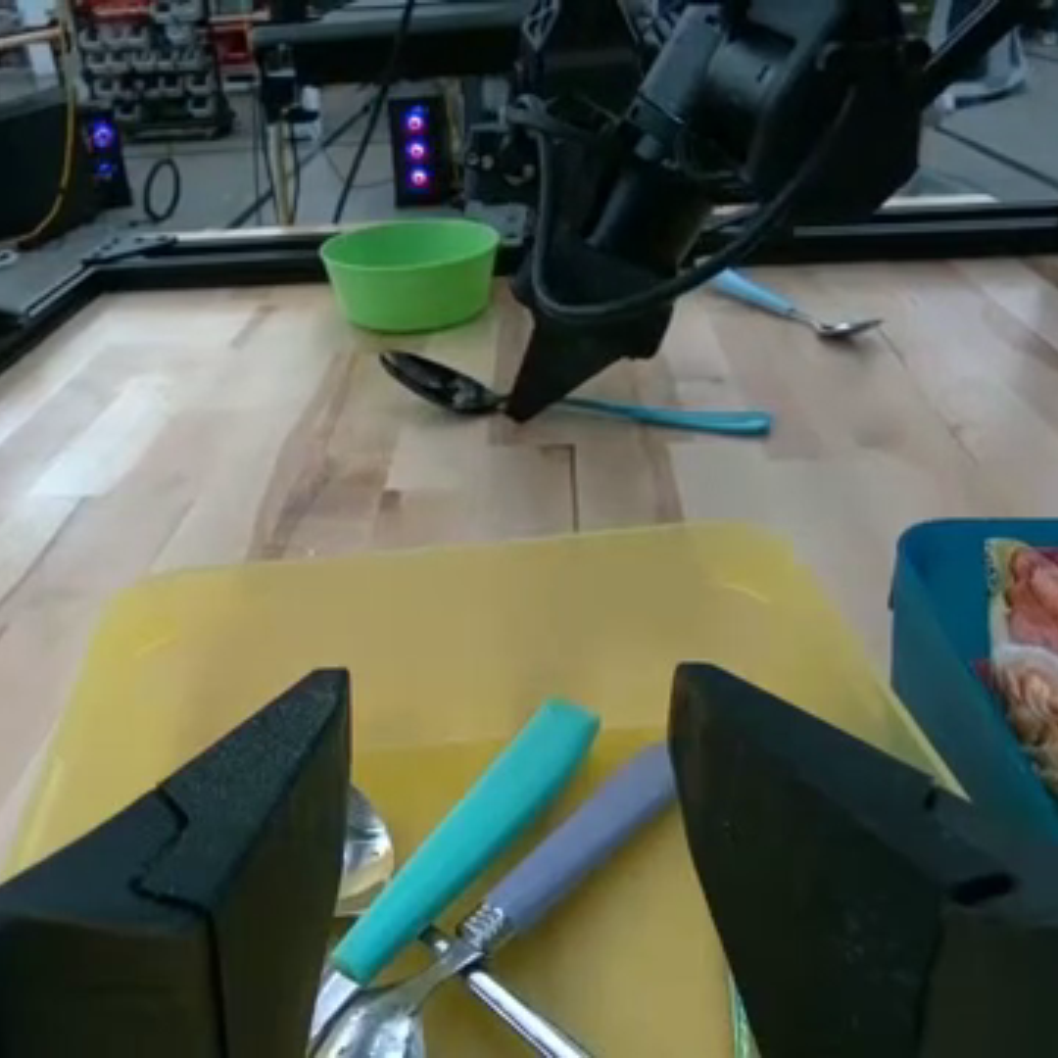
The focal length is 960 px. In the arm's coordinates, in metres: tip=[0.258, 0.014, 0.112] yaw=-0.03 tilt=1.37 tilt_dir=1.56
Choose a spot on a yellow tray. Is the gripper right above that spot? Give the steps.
Yellow tray: pixel (471, 630)
Going straight down, the gripper lands: below the image
Offset right in the image ~ -0.005 m
Offset up in the image ~ 0.134 m
Image right, in the arm's axes = (cos(yaw), sin(yaw)) = (cos(-0.03), sin(-0.03)) = (1.000, -0.030)
Image up, in the arm's axes = (-sin(yaw), cos(yaw)) = (0.030, 1.000)
Move = offset right * image right + offset up * image up = -0.005 * (1.000, -0.030) + 0.134 * (0.030, 1.000) = (-0.001, 0.134) m
Target = tip + move = (0.258, 0.014) + (-0.001, 0.134) = (0.257, 0.148) m
Distance to move = sqrt((-0.001)**2 + 0.134**2) = 0.134 m
Lined up (within 0.02 m)? 0.134 >= 0.02, so no
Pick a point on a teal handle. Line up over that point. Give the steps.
Teal handle: pixel (518, 789)
Going straight down, the gripper lands: below the image
Offset right in the image ~ 0.005 m
Offset up in the image ~ 0.098 m
Image right, in the arm's axes = (cos(yaw), sin(yaw)) = (cos(-0.03), sin(-0.03)) = (1.000, -0.030)
Image up, in the arm's axes = (-sin(yaw), cos(yaw)) = (0.030, 1.000)
Move = offset right * image right + offset up * image up = 0.005 * (1.000, -0.030) + 0.098 * (0.030, 1.000) = (0.008, 0.098) m
Target = tip + move = (0.258, 0.014) + (0.008, 0.098) = (0.266, 0.112) m
Distance to move = sqrt(0.008**2 + 0.098**2) = 0.098 m
Lined up already (within 0.02 m)? 0.098 >= 0.02, so no
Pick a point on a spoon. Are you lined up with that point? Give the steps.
Spoon: pixel (439, 383)
Going straight down, the gripper lands: below the image
Offset right in the image ~ -0.014 m
Offset up in the image ~ 0.403 m
Image right, in the arm's axes = (cos(yaw), sin(yaw)) = (cos(-0.03), sin(-0.03)) = (1.000, -0.030)
Image up, in the arm's axes = (-sin(yaw), cos(yaw)) = (0.030, 1.000)
Move = offset right * image right + offset up * image up = -0.014 * (1.000, -0.030) + 0.403 * (0.030, 1.000) = (-0.002, 0.403) m
Target = tip + move = (0.258, 0.014) + (-0.002, 0.403) = (0.256, 0.417) m
Distance to move = sqrt((-0.002)**2 + 0.403**2) = 0.403 m
Lined up (within 0.02 m)? 0.403 >= 0.02, so no
